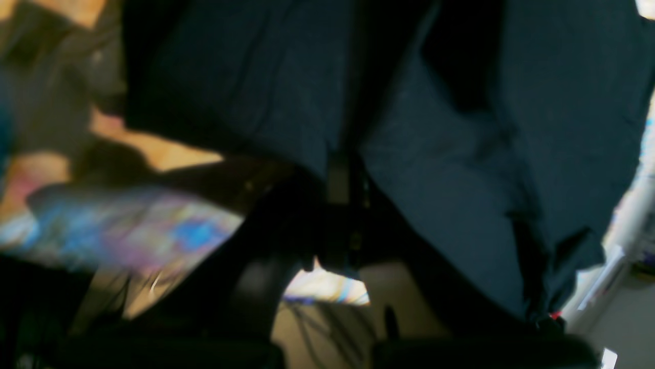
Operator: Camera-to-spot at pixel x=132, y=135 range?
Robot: ~86 millimetres.
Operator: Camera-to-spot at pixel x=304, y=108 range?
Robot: ~106 millimetres.
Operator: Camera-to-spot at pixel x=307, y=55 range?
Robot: ~102 millimetres.
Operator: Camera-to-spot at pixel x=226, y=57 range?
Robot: ~88 millimetres.
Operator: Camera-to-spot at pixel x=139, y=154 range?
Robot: ~89 millimetres.
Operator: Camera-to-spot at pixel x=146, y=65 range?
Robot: ~80 millimetres.
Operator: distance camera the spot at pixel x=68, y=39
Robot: ~74 millimetres.
